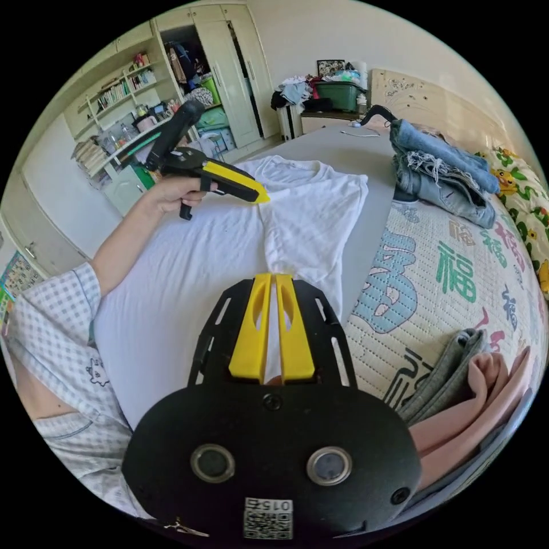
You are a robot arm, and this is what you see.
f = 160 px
Need depth of point (139, 261) from the camera. [m] Digits only.
0.330
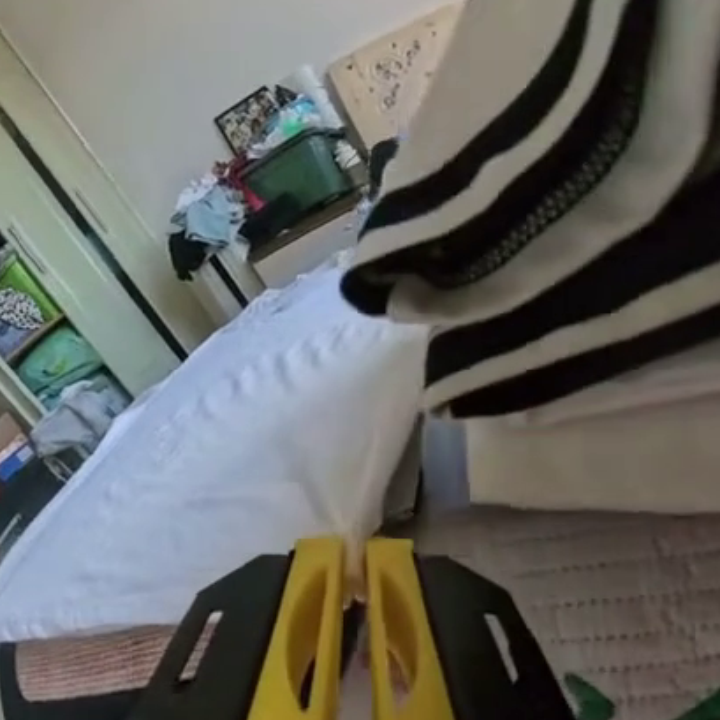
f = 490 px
Need depth of point (117, 236) from the camera. [m] Digits only.
3.242
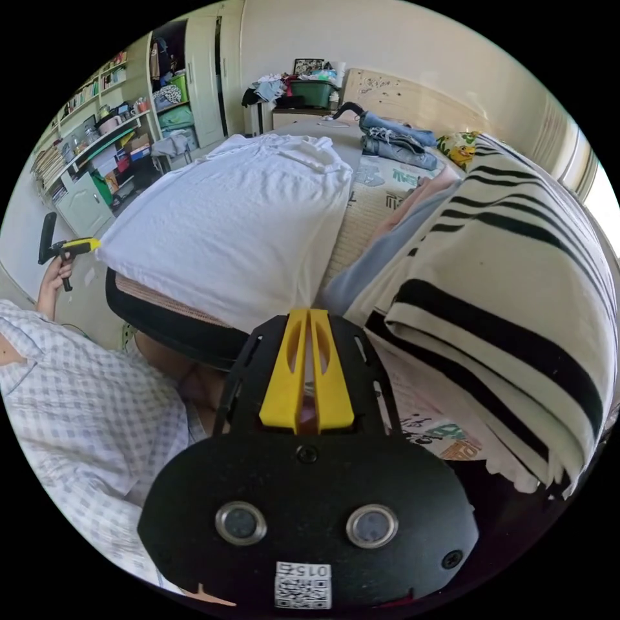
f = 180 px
Need depth of point (254, 183) from the camera. [m] Digits only.
0.348
